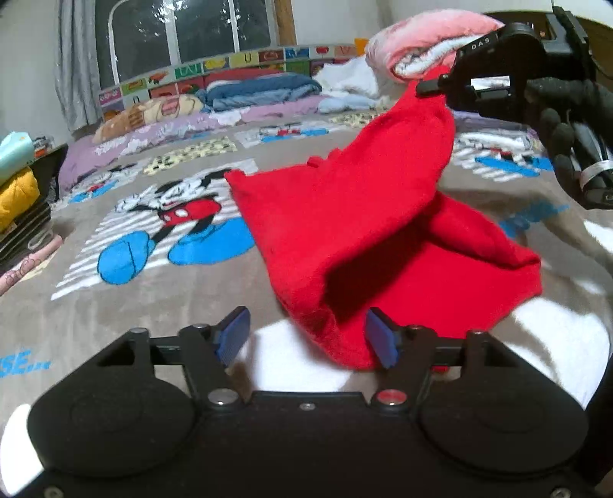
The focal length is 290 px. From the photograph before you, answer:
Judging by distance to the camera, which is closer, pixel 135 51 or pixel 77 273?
pixel 77 273

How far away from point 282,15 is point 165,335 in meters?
1.943

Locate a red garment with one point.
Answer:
(356,222)

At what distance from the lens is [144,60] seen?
4.004 ft

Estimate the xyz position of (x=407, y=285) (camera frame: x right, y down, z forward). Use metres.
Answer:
(0.068, 0.026, 0.191)

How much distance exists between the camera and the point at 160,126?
1085 millimetres

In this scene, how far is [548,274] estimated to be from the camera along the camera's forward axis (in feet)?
0.589

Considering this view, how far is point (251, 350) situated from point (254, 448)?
4.79 inches

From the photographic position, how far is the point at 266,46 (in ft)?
4.798

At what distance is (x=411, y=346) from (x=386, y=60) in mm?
1082

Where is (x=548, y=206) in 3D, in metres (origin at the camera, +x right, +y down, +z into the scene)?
(0.309, -0.053, 0.270)

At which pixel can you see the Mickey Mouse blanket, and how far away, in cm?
(126, 260), 26.3 cm

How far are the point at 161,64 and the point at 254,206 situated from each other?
1.644 metres

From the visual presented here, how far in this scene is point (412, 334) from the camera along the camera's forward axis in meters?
0.093

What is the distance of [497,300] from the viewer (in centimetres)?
16.6

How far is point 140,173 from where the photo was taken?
64.3 cm

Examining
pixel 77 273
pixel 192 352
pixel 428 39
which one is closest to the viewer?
pixel 192 352

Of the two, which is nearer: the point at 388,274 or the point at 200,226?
the point at 388,274

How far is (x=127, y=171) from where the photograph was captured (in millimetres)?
743
